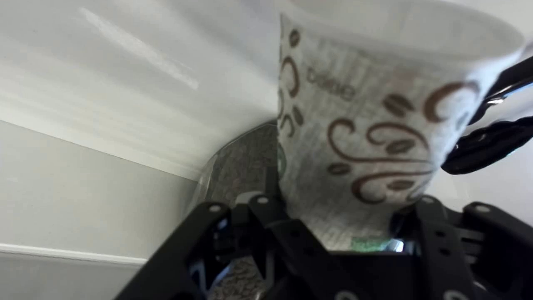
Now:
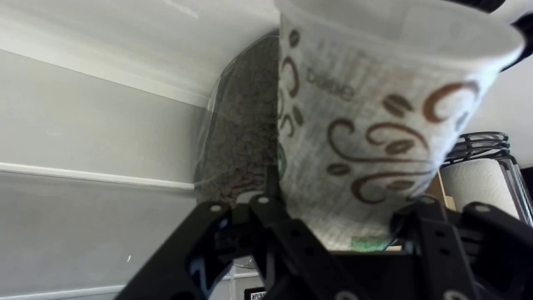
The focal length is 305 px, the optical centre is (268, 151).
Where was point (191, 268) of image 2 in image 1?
on the gripper
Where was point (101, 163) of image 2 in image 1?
[81, 239]
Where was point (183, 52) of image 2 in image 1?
[182, 131]
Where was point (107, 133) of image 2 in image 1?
[92, 206]
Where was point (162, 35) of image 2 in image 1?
[165, 116]
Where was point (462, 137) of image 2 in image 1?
hidden
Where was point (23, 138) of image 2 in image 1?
[1, 212]
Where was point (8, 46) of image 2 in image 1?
[4, 116]
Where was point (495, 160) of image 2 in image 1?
hidden
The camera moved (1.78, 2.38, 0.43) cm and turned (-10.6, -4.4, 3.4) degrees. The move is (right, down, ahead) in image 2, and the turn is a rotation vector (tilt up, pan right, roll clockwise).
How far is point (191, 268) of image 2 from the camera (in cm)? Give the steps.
In image 1: it moves with the camera, so can't triangulate
Estimated depth ~ 8.8 cm
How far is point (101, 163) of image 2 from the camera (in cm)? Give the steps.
In image 1: (81, 239)
Lens distortion: small
Corrected for the turn = (81, 239) rotated by (10.6, 4.4, -3.4) degrees = (121, 187)
Disparity in y = 187 - 163 = 24 px
Pixels from centre = 187 - 151 = 36 px
Depth = (focal length * move down - pixels from centre * move ahead) / disparity = (305 * 2.38 - 36 * 0.43) / 24 = (725.9 - 15.48) / 24 = 710.42 / 24 = 29.6 cm
